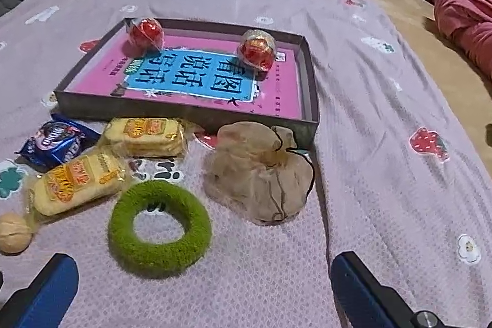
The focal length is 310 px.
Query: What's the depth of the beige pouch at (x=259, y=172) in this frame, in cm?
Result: 24.2 cm.
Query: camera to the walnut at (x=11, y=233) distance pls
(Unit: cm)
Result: 20.3 cm.
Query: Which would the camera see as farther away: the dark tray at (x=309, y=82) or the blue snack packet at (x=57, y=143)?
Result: The dark tray.
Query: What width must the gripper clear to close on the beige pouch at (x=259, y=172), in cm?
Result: 8.8 cm.
